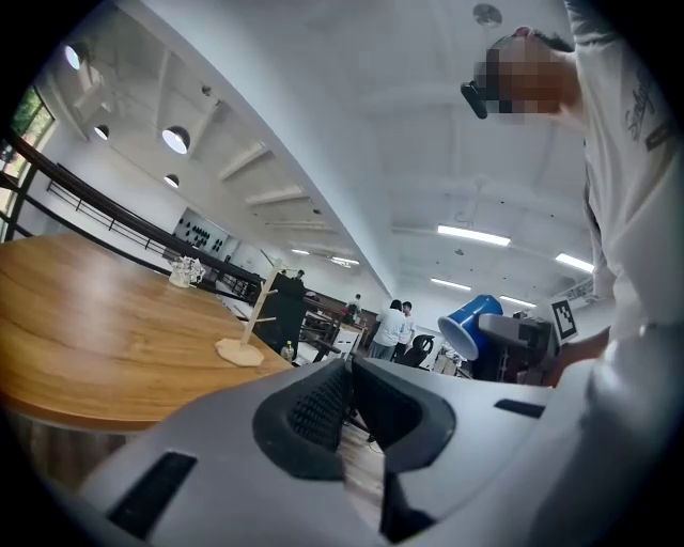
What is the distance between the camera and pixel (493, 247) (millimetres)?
3106 mm.
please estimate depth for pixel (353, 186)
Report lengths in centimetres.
228.5 cm.
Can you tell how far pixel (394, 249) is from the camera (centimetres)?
475.7 cm.
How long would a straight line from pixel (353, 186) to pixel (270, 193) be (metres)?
4.080 m.
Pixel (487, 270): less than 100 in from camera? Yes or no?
No.
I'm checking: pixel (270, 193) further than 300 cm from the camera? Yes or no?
Yes.
